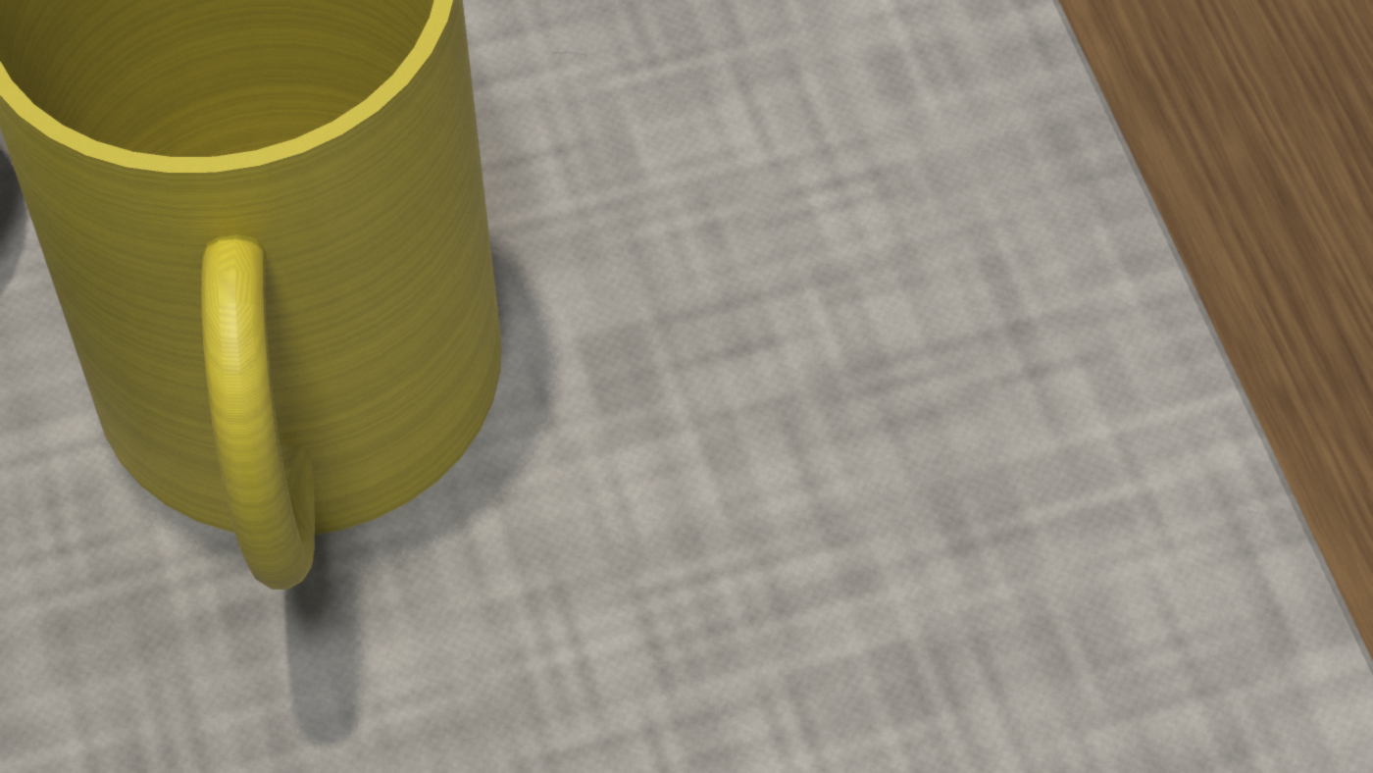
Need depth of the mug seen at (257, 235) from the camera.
About 18.4in

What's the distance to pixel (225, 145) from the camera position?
About 22.3in

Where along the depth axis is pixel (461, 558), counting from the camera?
About 21.5in

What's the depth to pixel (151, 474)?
About 21.4in

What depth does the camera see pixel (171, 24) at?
About 21.0in

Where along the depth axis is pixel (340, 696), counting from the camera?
About 20.9in

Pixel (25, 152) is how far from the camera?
About 18.5in

